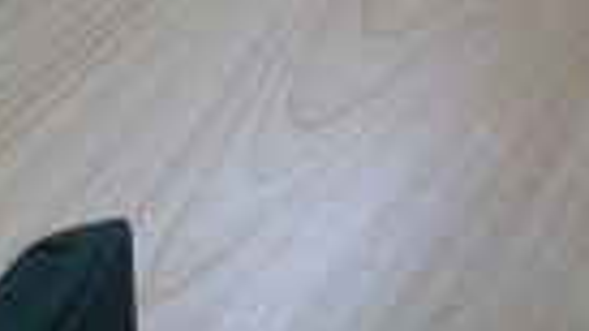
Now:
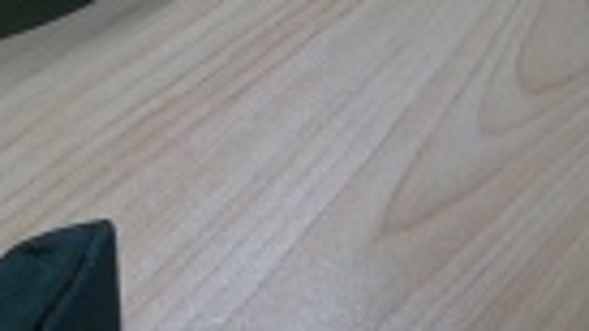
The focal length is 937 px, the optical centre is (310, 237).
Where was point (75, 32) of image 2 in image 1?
out of view
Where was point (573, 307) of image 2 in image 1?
out of view
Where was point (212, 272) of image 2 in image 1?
out of view
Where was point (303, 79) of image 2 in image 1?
[64, 134]
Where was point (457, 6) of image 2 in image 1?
[230, 38]
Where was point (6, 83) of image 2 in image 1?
out of view
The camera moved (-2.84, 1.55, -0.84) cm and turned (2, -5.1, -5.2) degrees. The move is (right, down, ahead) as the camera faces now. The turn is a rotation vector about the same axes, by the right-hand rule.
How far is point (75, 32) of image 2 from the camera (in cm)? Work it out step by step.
In image 1: out of view, so can't triangulate
Depth by eye ≈ 20.9 cm
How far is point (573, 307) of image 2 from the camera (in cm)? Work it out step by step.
In image 1: out of view, so can't triangulate
Depth by eye ≈ 15.5 cm
